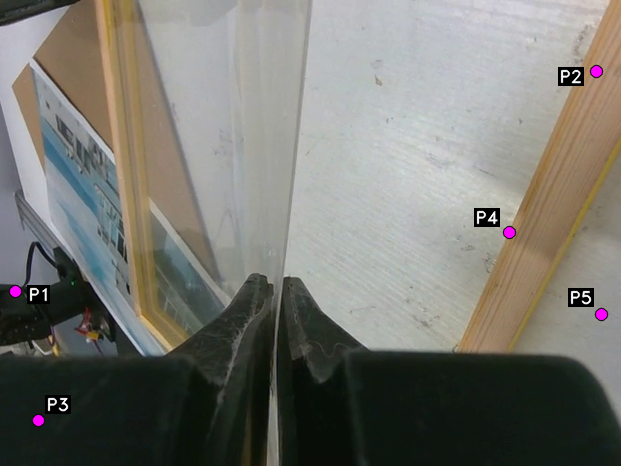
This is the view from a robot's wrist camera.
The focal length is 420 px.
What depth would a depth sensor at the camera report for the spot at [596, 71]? 14.4cm
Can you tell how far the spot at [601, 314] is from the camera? 16.9cm
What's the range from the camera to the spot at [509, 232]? 18.1cm
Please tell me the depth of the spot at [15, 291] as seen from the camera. 58.9cm
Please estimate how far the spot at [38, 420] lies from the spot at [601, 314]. 19.3cm
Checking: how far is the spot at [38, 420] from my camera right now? 2.9cm
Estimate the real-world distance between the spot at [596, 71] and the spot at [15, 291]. 70.7cm
